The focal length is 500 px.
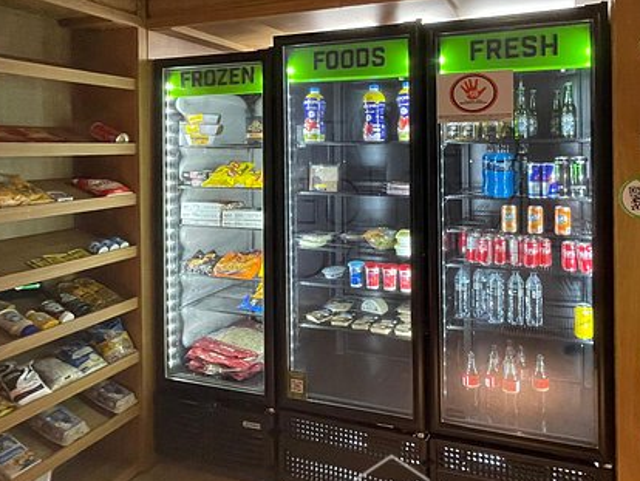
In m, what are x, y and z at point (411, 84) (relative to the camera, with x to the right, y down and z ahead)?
(0.37, -0.62, 1.88)

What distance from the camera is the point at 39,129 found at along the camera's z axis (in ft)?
7.63

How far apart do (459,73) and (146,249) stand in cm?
165

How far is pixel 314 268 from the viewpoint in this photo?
2591 millimetres

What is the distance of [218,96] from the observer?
260 centimetres

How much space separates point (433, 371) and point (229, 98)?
167 centimetres

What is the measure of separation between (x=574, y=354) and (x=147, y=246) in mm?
1977

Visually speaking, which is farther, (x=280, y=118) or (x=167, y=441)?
(x=167, y=441)

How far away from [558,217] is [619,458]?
32.8 inches

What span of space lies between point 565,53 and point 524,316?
1.08 metres

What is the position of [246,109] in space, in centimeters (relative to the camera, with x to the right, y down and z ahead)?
(-38, -72, 270)

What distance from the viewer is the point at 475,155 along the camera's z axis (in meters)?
2.10

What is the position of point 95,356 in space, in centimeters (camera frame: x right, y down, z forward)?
(-94, 46, 246)

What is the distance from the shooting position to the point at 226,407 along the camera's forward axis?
250 centimetres

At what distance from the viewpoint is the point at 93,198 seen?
7.63 ft

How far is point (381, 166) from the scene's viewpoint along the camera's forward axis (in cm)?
230

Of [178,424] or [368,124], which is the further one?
[178,424]

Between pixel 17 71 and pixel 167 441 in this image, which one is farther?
pixel 167 441

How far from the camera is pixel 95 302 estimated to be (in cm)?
246

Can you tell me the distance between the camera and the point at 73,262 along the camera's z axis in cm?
227

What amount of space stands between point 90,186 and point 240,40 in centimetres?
106
